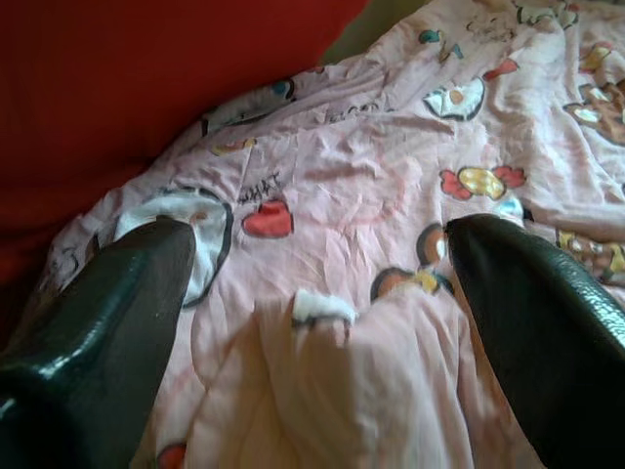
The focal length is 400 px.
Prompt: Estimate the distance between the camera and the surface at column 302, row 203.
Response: 49.1 centimetres

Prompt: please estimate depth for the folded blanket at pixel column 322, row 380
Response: 25.2 centimetres

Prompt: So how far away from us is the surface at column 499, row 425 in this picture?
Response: 25.6 centimetres

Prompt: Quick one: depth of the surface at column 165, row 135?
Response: 58.8 centimetres

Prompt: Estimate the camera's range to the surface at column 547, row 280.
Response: 6.6 centimetres

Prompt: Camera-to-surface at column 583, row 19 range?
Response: 89.7 centimetres

